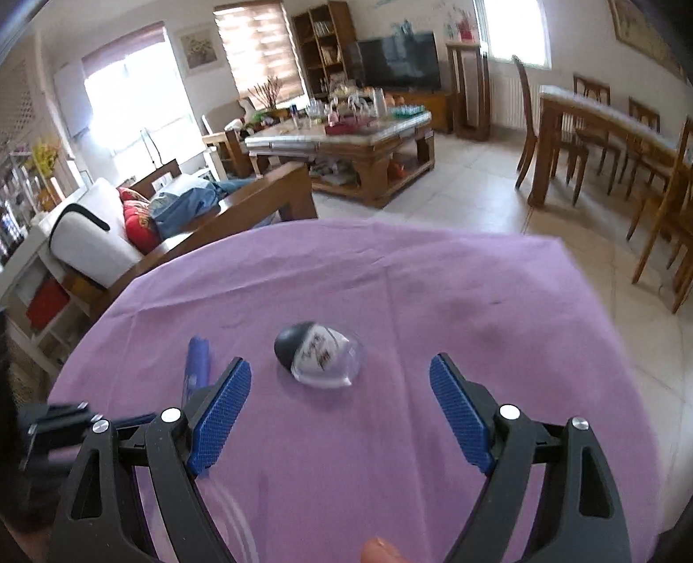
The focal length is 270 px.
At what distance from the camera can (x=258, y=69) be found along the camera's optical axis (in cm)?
262.2

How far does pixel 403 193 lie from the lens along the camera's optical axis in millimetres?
1710

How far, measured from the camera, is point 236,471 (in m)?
0.11

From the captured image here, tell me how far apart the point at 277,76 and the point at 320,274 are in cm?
395.4

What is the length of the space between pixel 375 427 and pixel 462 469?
0.05 meters

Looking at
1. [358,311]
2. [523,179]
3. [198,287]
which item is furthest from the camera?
[523,179]

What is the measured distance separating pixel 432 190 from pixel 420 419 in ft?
5.82

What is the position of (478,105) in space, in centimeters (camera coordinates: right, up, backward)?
(135.6, 180.9, -212.4)

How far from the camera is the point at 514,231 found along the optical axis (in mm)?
1270

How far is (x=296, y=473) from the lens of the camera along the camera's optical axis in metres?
0.11

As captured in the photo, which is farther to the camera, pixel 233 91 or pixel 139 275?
pixel 233 91

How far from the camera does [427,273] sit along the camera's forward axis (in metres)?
0.18

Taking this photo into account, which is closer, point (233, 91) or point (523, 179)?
point (523, 179)

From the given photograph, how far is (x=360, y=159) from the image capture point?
142.6cm

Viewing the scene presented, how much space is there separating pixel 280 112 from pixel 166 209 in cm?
253.2

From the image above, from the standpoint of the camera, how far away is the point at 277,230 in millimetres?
258

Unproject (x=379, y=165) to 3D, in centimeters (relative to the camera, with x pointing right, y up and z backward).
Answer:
(19.3, 66.7, -146.5)

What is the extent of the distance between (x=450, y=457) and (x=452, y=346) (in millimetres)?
63

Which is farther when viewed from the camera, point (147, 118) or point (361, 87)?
point (361, 87)

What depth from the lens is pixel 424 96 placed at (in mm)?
2333

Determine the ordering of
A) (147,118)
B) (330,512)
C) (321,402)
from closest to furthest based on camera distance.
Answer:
1. (330,512)
2. (321,402)
3. (147,118)

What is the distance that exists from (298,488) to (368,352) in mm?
86

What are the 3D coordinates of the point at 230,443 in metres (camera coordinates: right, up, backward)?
(-0.065, -0.091, -0.124)
